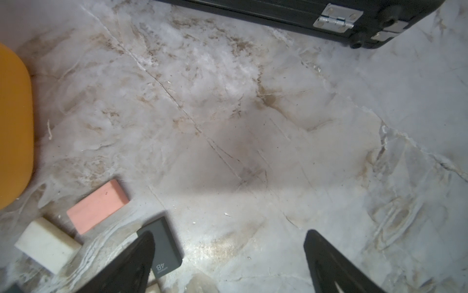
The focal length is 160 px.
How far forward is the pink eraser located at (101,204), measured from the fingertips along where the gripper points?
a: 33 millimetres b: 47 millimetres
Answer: b: 47 millimetres
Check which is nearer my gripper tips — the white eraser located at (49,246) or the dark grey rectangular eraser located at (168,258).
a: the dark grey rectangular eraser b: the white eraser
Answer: a: the dark grey rectangular eraser
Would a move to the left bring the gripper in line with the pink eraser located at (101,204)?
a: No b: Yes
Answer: b: Yes
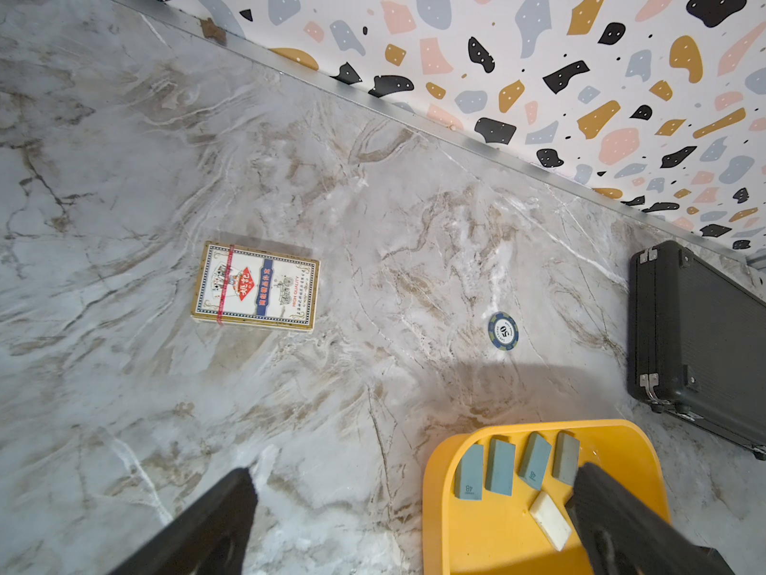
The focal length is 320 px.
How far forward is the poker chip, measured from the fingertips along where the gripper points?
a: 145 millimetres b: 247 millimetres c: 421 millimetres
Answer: b: 247 millimetres
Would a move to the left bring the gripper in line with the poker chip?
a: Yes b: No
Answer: b: No
